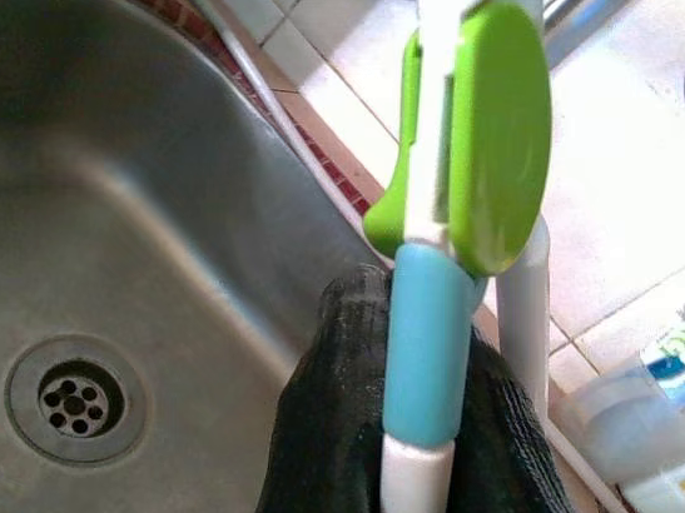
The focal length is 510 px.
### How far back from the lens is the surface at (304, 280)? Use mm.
Looks like 400 millimeters.

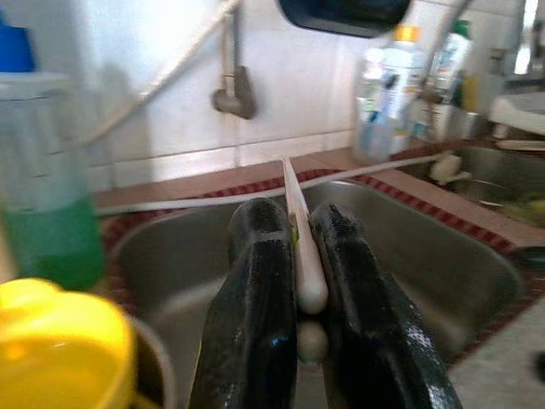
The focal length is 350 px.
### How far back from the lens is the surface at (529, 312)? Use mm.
Looks like 286 millimeters.

